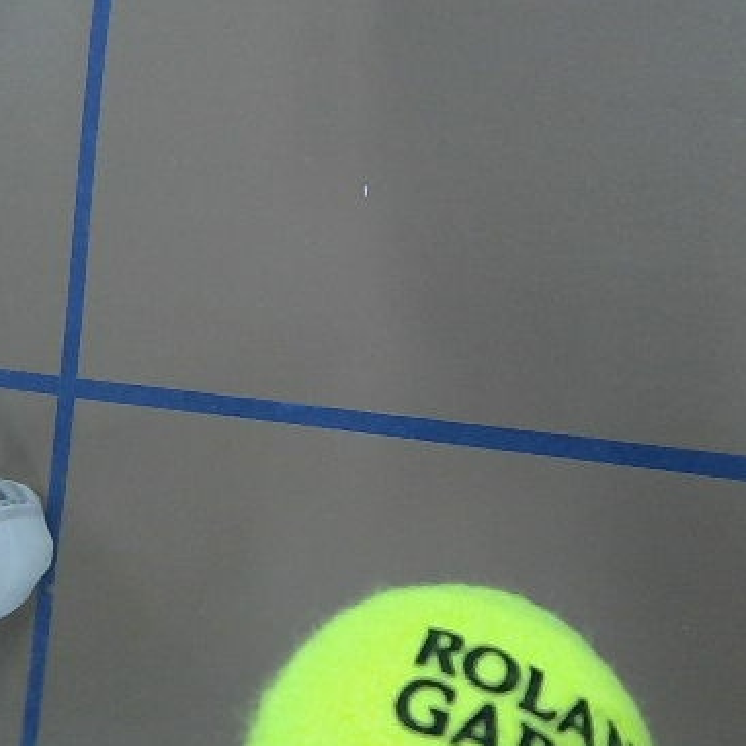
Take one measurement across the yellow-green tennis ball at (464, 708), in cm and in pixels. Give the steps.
True size ~ 5.9 cm
Edge pixels: (259, 708), (636, 708)
Size in the image = 636 - 259 = 377 px
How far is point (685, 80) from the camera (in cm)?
39.8
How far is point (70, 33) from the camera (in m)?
0.50
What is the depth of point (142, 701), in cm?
46.5
